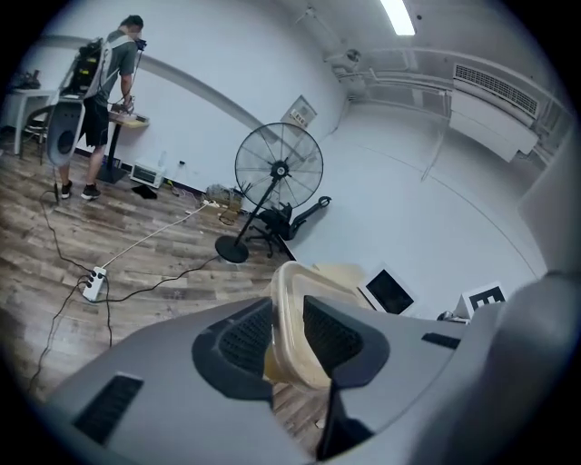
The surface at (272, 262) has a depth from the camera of 2.08 m.
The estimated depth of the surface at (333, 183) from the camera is 2.34 m.
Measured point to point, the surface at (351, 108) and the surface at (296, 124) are 1.55 m apart.
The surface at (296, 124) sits 2.23 m from the camera.
